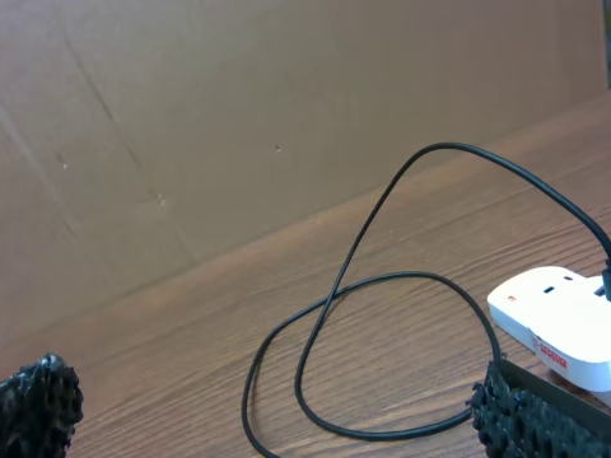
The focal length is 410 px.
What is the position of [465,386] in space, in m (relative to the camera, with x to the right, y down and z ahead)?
(0.110, 0.109, 0.291)

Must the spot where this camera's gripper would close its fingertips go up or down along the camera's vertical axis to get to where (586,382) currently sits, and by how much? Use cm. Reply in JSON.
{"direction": "down", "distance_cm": 4.9}

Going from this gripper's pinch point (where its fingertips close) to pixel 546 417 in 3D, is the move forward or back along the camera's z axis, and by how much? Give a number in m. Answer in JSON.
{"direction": "back", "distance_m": 0.019}

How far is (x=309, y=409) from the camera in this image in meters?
0.321

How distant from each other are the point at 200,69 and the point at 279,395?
1.397ft

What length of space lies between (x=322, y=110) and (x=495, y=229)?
0.935ft

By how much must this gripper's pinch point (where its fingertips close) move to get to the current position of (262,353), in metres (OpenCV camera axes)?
(-0.037, 0.086, 0.306)

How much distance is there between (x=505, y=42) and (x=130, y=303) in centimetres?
66.3

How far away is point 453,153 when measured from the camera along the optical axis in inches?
24.55

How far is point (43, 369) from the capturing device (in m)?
0.080

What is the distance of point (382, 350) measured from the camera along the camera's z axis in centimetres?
34.9

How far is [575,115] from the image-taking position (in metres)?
0.583

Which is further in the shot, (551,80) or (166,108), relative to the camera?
(551,80)

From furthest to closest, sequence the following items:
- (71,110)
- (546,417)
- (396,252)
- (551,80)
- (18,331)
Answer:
(18,331) > (551,80) > (71,110) > (396,252) > (546,417)

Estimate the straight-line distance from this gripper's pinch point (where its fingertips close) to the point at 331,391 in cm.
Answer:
25.6

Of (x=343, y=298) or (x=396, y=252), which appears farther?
(x=396, y=252)

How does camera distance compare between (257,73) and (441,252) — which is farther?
(257,73)

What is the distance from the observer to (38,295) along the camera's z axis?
0.653 meters

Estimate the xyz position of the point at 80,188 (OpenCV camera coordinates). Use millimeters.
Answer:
(-334, -60, 594)

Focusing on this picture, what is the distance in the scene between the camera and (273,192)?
24.60 inches

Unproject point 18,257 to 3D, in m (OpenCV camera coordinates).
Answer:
(-0.454, 0.045, 0.625)

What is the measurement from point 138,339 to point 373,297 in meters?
0.311

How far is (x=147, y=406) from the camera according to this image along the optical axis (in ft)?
1.313

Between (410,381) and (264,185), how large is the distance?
1.256 ft

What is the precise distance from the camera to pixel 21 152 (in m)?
0.565

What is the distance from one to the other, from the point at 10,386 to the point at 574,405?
100 mm

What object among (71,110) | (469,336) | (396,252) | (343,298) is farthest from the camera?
(71,110)
